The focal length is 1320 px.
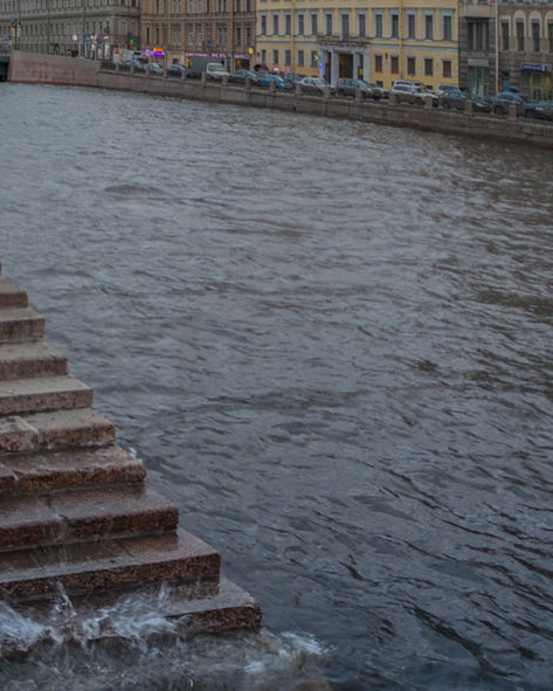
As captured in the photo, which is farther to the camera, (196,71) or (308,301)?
(196,71)

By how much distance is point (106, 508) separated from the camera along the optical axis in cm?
530

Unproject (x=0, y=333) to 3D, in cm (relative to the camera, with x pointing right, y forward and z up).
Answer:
(-134, 637, 6)

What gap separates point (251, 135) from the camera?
3767 centimetres

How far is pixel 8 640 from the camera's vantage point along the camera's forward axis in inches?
181

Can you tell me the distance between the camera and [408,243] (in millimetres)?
17218

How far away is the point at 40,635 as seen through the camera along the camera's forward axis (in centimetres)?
469

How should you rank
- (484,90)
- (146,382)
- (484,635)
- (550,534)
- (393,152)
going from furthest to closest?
(484,90)
(393,152)
(146,382)
(550,534)
(484,635)

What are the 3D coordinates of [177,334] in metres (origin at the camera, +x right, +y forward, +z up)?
(-0.83, 11.01, 0.09)

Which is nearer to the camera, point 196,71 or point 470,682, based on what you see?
point 470,682

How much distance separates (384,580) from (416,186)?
1936 cm

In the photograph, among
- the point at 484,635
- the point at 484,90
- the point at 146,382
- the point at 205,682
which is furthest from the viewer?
the point at 484,90

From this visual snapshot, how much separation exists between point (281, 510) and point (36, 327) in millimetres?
1608

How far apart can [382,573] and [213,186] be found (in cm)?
1781

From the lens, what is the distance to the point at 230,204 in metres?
20.9

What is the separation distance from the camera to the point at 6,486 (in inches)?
207

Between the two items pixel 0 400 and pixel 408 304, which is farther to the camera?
pixel 408 304

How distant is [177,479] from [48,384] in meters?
1.49

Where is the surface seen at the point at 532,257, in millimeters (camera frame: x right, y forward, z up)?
(3178, 16468, 1092)

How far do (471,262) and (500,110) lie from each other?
24.4 m

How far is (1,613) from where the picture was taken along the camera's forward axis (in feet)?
15.5

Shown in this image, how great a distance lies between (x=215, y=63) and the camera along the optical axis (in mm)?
63192

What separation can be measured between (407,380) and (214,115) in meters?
38.7
